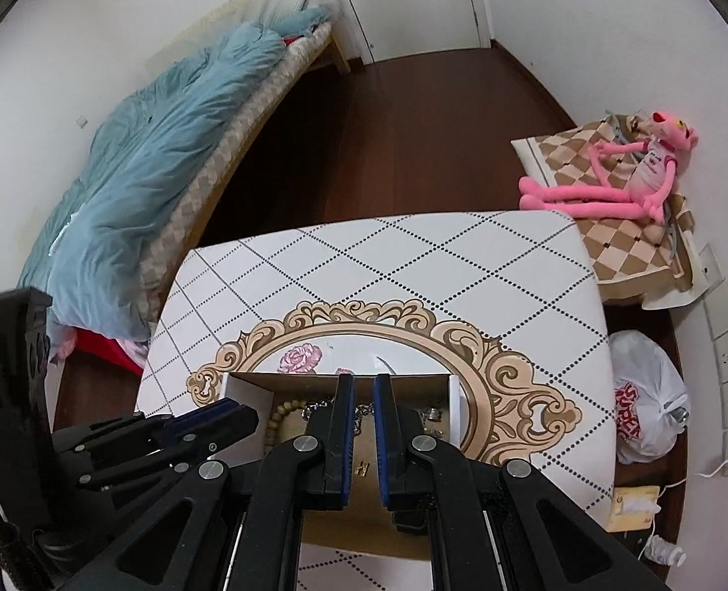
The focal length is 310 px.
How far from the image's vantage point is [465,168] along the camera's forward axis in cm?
95.6

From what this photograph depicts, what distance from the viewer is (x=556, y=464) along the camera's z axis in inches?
6.94

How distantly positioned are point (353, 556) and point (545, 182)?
2.402ft

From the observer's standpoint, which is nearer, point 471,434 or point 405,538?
point 405,538

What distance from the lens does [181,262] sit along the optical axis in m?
0.59

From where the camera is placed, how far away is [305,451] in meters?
0.07

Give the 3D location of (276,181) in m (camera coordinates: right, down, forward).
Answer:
(-0.379, -0.498, 1.236)

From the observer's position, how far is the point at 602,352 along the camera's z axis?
202 mm

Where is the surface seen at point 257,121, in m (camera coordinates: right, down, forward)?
(-0.327, -0.542, 0.800)

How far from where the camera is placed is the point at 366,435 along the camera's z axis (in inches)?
9.28

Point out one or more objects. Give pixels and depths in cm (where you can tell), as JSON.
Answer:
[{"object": "blue quilt", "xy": [132, 166], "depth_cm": 48.2}, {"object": "white plastic bag", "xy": [649, 404]}, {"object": "pink plush toy", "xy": [629, 176]}]

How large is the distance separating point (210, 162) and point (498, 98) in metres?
1.28

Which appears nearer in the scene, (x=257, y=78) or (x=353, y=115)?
(x=257, y=78)

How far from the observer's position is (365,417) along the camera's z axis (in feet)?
0.80

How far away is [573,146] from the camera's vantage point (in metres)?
0.55

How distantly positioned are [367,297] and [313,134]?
1352 mm

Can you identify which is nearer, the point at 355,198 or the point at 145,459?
the point at 145,459

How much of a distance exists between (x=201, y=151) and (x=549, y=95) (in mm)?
1371
